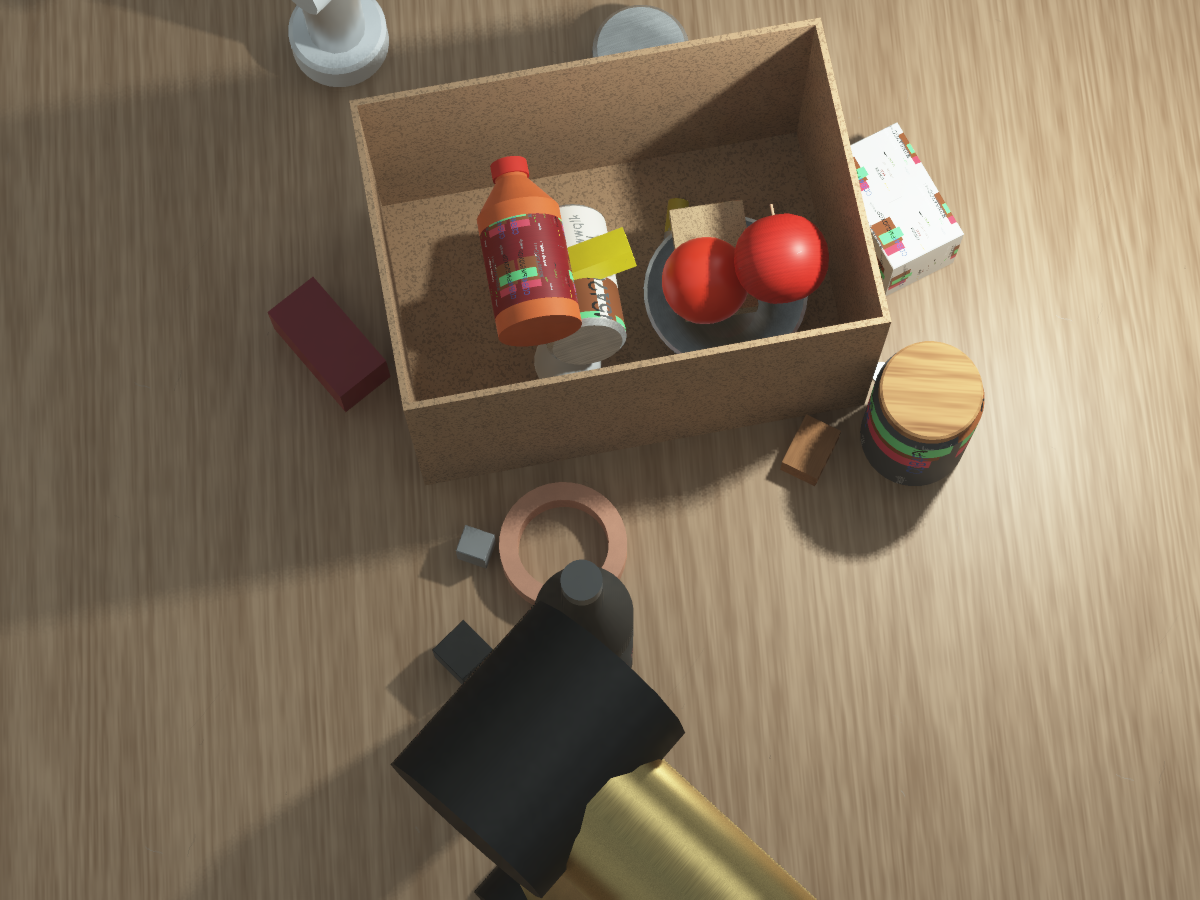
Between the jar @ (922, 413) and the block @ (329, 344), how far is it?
approximately 1.6 ft
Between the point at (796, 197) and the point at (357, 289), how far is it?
approximately 1.3 ft
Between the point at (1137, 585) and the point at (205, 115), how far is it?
approximately 3.0 ft
